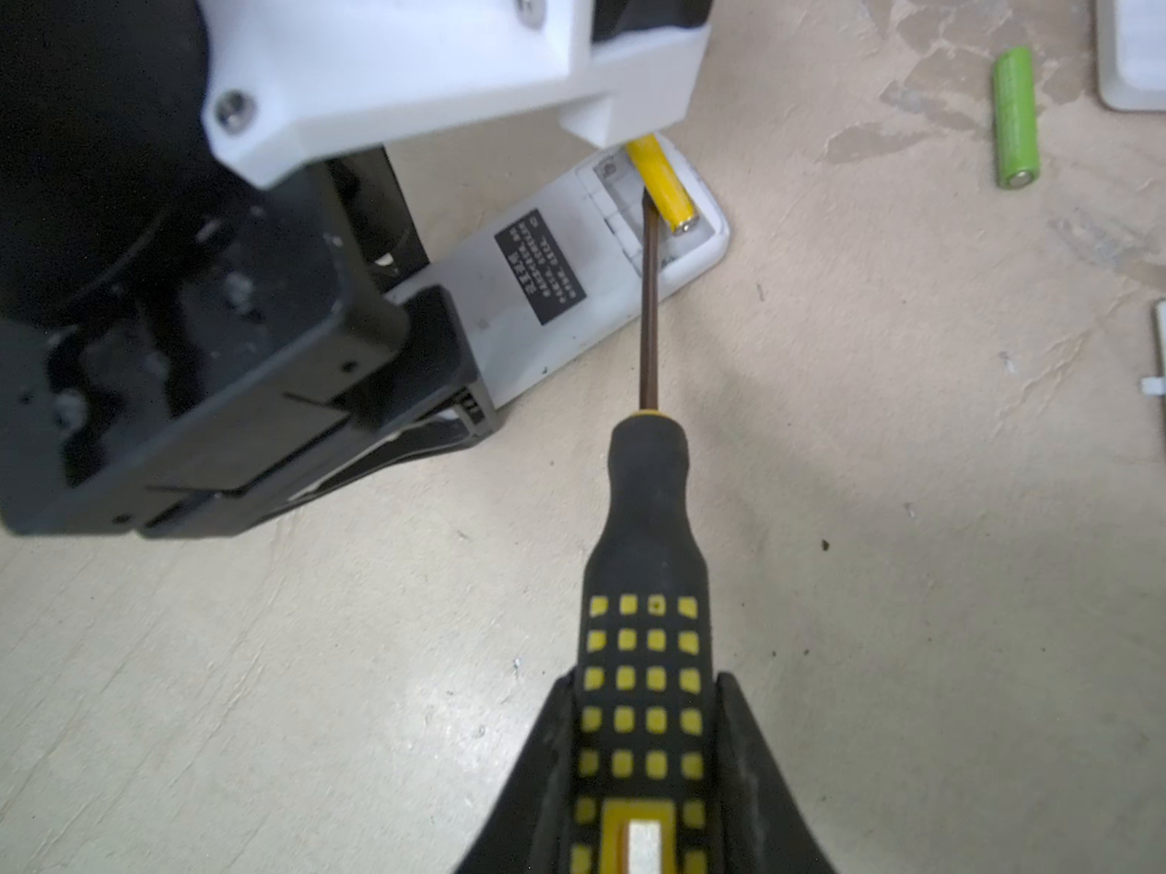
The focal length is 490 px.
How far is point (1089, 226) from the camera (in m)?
0.157
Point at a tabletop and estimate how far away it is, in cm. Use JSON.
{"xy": [933, 605], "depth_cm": 14.2}
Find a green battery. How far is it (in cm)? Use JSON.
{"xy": [1015, 113], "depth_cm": 15.8}
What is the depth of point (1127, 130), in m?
0.161
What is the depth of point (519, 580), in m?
0.161
